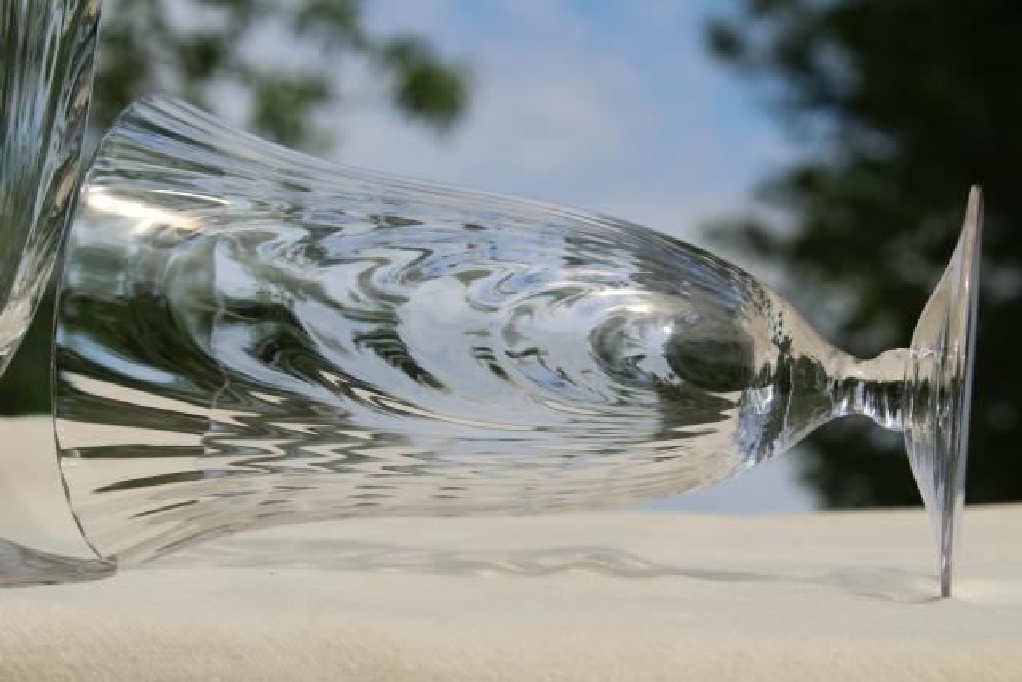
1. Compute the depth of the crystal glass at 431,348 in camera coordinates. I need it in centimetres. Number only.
41.0
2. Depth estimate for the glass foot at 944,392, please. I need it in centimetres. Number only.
42.0
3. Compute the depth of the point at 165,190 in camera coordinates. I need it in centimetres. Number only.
41.5
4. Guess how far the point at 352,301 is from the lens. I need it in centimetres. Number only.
41.1
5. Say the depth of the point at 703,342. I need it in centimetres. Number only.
41.9
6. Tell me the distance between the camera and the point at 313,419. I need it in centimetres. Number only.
41.2
